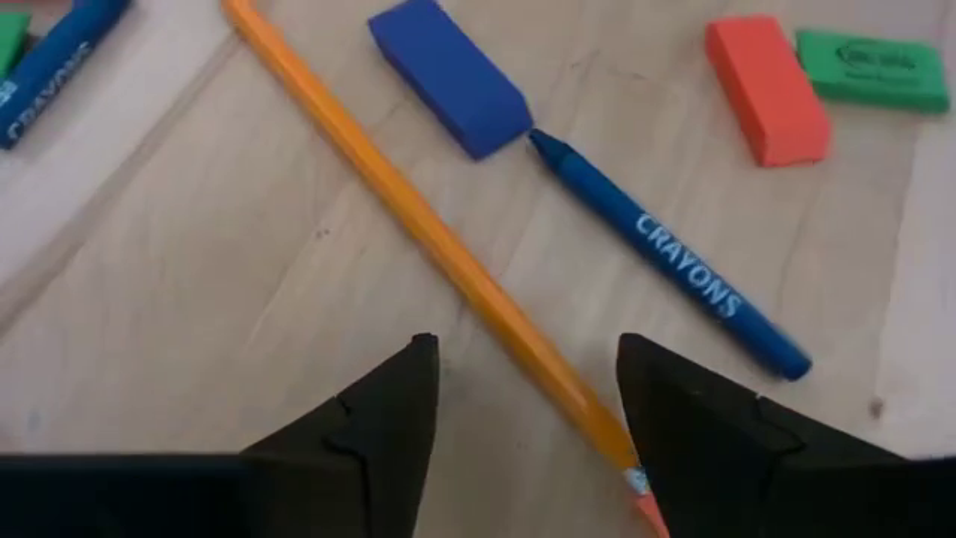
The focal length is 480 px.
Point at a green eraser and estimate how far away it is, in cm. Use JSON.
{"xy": [871, 67], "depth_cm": 14.7}
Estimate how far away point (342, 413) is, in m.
0.068
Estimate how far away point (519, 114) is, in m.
0.130
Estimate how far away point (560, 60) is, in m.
0.144
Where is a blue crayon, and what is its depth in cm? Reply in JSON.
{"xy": [674, 277], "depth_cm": 12.2}
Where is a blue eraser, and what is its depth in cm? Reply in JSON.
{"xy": [447, 75], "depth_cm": 13.0}
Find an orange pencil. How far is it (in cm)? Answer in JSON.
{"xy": [447, 256], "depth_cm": 11.9}
